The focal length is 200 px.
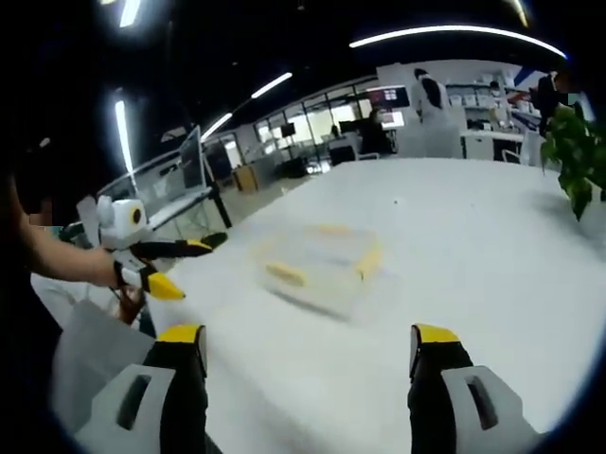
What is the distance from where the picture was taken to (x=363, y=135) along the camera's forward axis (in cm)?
269.8

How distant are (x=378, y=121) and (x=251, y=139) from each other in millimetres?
3785

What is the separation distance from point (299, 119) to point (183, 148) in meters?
4.94

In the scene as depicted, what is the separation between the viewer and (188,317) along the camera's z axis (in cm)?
30.7

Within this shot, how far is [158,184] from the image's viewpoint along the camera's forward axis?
4308 millimetres

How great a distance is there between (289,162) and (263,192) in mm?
1148

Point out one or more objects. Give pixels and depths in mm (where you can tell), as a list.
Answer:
- plant [578, 151]
- container [317, 265]: 357 mm
- table [473, 246]: 260 mm

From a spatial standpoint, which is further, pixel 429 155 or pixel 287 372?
pixel 429 155

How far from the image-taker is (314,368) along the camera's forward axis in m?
0.19

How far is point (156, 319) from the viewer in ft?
1.04

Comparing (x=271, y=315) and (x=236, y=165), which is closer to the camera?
(x=271, y=315)

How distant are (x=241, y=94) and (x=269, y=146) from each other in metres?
1.76

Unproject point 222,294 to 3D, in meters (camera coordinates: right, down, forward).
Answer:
(-0.161, 0.119, 0.350)

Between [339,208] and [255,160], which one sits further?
[255,160]

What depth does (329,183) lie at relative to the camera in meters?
0.85

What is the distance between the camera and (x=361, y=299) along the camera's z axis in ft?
0.85

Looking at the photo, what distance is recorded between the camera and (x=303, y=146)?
496.9 centimetres

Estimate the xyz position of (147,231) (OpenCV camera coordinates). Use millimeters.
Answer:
(-270, -3, 261)
